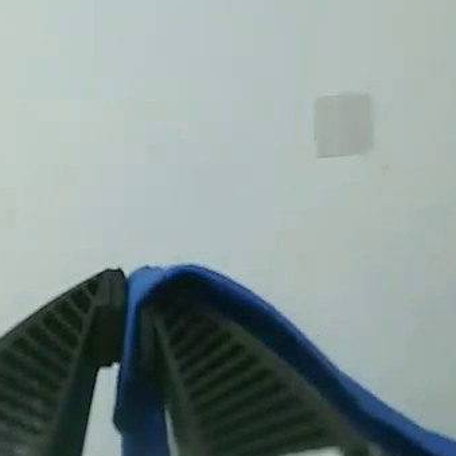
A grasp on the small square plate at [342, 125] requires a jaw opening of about 5.9 cm.
